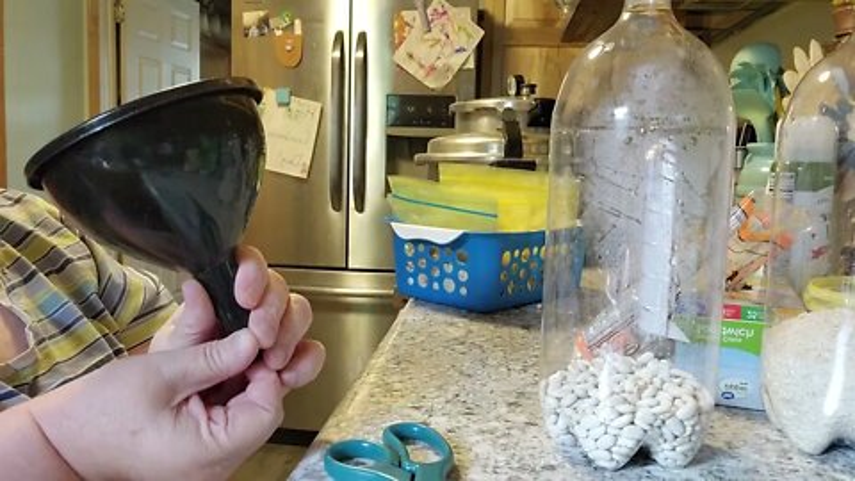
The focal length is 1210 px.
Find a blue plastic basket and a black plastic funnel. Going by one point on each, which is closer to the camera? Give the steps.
Blue plastic basket: at (469, 266), depth ~ 124.7 cm
Black plastic funnel: at (166, 180), depth ~ 74.2 cm
Depths: 74.2 < 124.7
Closer: black plastic funnel
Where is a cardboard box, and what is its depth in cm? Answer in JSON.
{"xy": [741, 355], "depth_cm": 93.3}
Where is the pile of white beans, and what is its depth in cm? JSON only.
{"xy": [627, 410], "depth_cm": 81.3}
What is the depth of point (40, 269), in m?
1.05
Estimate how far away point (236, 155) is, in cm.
76.7
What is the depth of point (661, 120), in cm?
95.7
